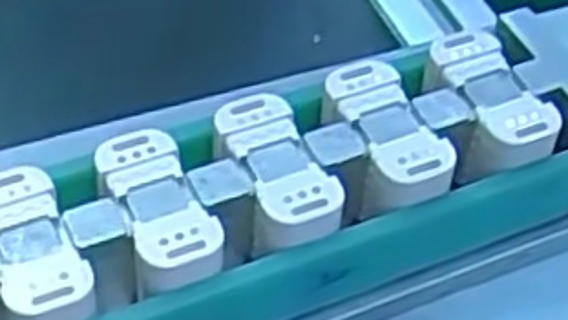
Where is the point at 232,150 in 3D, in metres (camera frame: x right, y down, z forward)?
(-0.013, -0.002, 0.297)

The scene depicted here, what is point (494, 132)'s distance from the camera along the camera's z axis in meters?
0.307

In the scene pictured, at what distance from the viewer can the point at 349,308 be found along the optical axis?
1.012ft

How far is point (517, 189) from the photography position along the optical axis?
1.016ft

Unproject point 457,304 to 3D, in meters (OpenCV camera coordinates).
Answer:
(0.049, 0.041, 0.325)

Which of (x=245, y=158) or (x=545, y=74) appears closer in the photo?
(x=245, y=158)

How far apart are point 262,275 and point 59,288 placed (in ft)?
0.164

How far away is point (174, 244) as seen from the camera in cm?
27.4

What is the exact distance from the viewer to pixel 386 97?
313mm

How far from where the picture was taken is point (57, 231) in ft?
0.904

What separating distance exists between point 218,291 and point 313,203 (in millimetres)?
32

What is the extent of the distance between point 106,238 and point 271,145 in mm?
51

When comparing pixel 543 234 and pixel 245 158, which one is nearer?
pixel 245 158

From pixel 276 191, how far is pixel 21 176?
6.3 cm

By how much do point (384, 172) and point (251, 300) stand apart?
0.048 metres

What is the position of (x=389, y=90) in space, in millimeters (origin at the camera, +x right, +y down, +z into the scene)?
(29, -19, 314)

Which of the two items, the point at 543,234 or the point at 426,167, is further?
the point at 543,234

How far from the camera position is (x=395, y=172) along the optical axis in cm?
29.6

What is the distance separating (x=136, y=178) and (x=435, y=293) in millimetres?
93

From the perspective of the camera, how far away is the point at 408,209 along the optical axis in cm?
29.6

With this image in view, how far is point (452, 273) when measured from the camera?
32.1 centimetres
